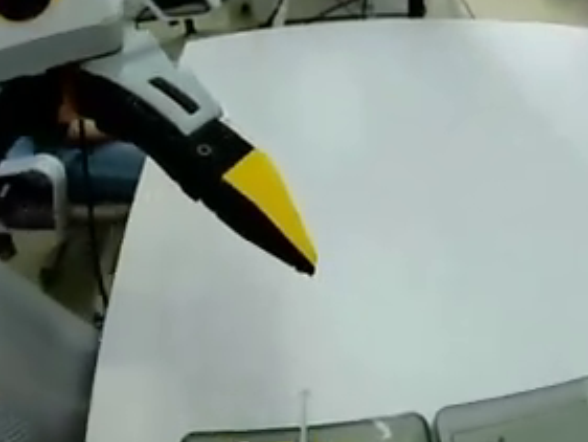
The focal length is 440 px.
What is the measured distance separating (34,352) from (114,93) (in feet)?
0.575

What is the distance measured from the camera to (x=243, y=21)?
2.728m

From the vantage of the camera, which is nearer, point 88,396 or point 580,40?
point 88,396

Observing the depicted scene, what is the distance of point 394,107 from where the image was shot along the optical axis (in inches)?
17.71

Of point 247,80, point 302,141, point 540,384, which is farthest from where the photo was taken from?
point 247,80

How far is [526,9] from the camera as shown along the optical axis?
9.271 ft

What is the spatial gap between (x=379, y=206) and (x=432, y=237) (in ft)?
0.166

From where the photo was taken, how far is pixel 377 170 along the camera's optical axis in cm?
37.7

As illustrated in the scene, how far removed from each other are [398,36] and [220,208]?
53.7 cm

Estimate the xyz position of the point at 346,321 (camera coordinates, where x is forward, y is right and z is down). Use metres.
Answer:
(0.272, 0.033, 0.063)

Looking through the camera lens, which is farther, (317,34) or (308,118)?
(317,34)

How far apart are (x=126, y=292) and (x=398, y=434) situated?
8.52 inches

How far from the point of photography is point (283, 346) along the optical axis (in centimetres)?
26.4

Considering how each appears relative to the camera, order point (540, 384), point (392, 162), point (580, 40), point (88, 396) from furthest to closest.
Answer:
1. point (580, 40)
2. point (392, 162)
3. point (88, 396)
4. point (540, 384)

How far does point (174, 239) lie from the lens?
340 mm

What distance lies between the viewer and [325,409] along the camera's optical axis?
0.231 meters

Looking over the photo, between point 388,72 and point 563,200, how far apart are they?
10.62 inches

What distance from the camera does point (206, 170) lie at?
15.9 cm

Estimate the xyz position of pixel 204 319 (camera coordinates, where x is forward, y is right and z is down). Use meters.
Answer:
(0.284, -0.060, 0.065)

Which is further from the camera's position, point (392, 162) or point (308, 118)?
point (308, 118)

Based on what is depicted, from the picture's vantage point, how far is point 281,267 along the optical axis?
0.310 meters

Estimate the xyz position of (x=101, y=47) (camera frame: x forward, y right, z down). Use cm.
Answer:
(16.1, -7.9, -7.3)

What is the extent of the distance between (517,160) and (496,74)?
18.9cm
